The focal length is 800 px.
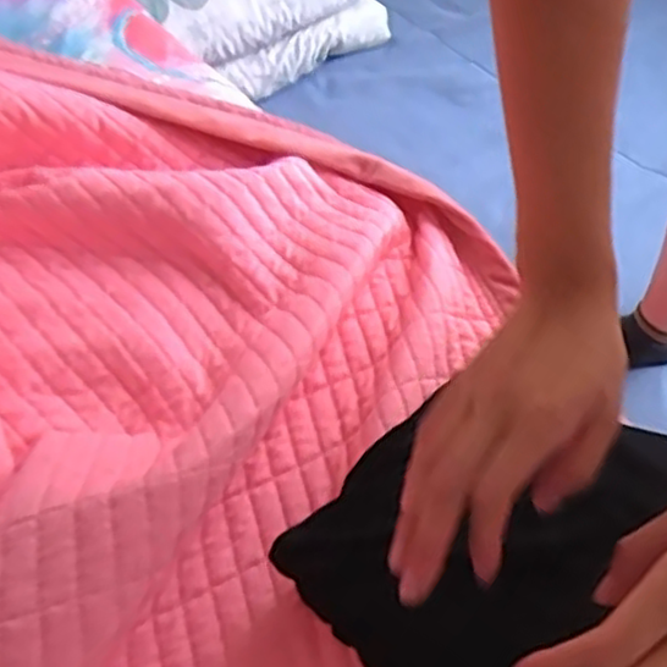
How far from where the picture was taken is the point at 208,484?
505 mm

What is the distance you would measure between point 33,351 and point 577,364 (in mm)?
410

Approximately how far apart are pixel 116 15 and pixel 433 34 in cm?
78.1

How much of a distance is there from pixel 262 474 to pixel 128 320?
0.160 metres

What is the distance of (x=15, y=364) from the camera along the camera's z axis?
0.631 metres

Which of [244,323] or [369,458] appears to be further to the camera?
[244,323]

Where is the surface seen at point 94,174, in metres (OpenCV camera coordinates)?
(-0.192, -0.135, 0.704)

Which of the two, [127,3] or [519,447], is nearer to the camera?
[519,447]

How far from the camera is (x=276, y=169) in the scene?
27.68 inches

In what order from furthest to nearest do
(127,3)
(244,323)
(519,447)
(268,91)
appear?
(268,91), (127,3), (244,323), (519,447)

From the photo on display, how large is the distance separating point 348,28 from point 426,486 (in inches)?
50.59

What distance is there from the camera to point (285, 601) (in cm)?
51.9

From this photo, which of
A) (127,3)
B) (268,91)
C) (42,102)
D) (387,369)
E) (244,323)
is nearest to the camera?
(387,369)

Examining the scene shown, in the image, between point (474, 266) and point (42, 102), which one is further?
point (42, 102)

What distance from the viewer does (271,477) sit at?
0.572m

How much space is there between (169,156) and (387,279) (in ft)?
0.796

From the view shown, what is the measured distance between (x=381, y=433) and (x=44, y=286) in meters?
0.307

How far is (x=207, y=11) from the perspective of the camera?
1366 mm

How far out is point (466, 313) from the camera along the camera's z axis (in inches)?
24.53

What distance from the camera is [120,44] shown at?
0.891 m

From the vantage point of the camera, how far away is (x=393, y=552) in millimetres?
412

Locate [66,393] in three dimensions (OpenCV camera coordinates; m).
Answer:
(-0.184, 0.040, 0.626)

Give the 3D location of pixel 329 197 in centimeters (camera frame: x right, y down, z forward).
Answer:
(-0.1, -12.0, 70.4)
